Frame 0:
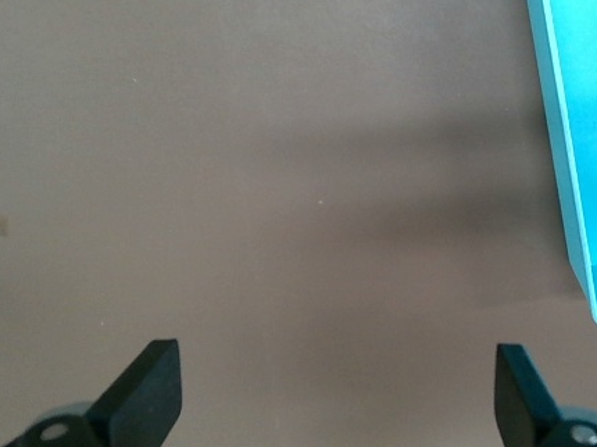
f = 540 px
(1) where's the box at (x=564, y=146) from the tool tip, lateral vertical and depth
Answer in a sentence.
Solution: Move the gripper 15.7 cm right, 4.2 cm up and 25.5 cm forward.
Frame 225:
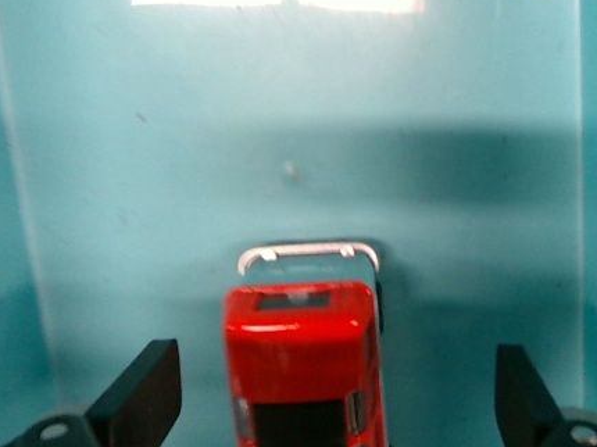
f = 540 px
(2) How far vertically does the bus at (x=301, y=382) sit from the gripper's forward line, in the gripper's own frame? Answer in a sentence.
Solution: The bus at (x=301, y=382) is 0.1 cm down.
